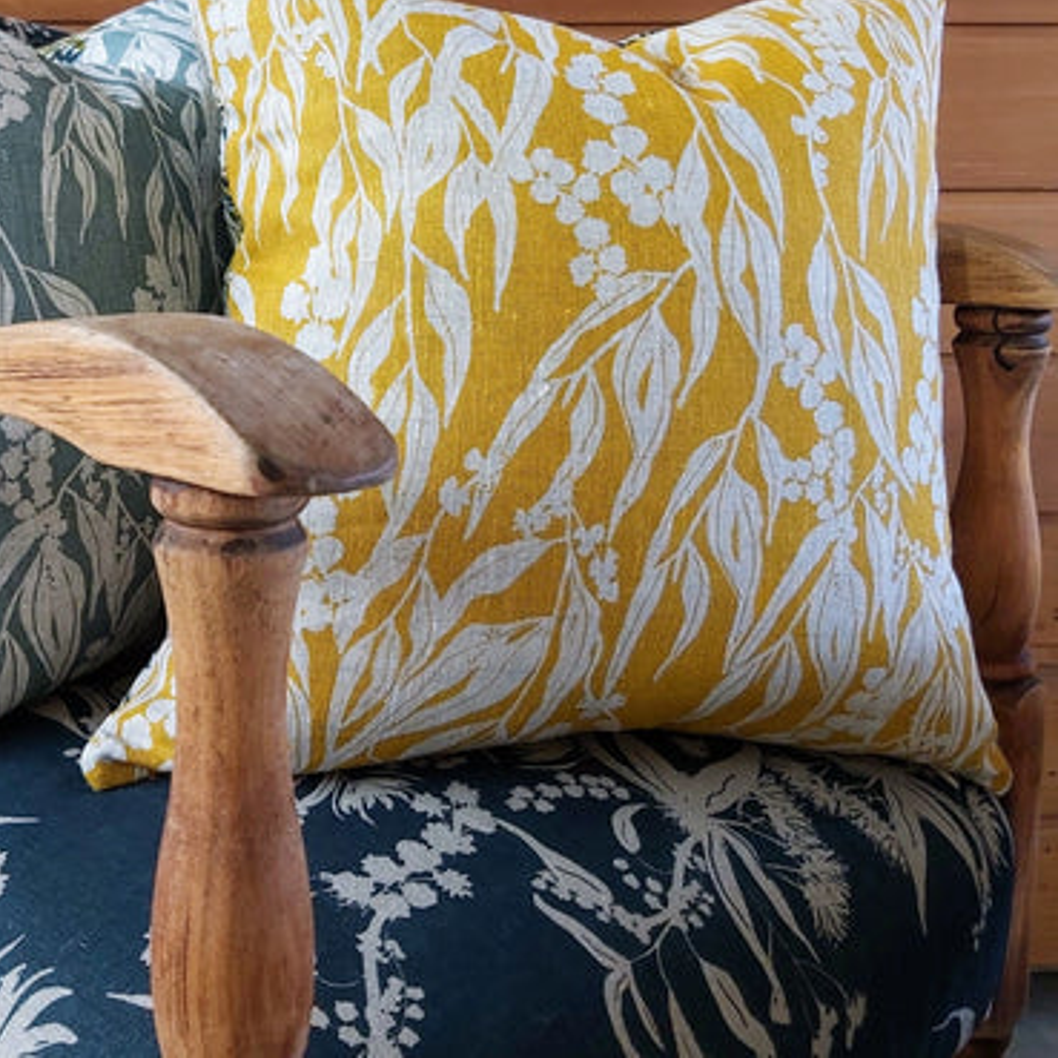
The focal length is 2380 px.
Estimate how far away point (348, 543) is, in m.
1.105
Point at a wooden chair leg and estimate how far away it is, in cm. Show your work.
Location: (1004, 589)
Edge pixels: (993, 308), (1004, 1047)
Apparent size = √((1004 − 993)² + (1047 − 308)²) = 739 px
Real size ≈ 42.9 cm
Distance = focal length × real size ÷ apparent size = 2380 × 42.9 ÷ 739 = 138.2 cm
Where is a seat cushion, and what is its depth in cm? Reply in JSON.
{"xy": [399, 898], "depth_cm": 103.6}
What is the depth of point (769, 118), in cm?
118.6
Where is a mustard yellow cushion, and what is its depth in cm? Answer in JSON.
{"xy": [592, 356], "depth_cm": 112.2}
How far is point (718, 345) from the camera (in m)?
1.131
